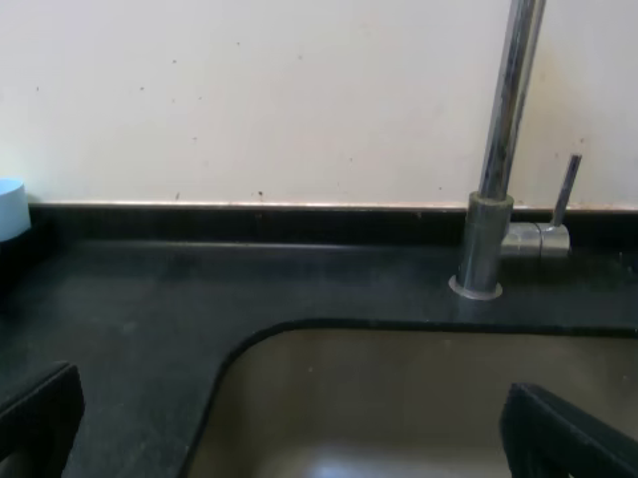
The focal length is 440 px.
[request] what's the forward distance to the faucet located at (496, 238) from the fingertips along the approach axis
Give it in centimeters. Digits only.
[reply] 25.9
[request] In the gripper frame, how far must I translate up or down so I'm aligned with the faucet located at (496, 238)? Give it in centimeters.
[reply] 9.8 down
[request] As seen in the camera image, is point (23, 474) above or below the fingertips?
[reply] below
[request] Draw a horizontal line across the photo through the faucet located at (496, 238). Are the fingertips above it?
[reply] no
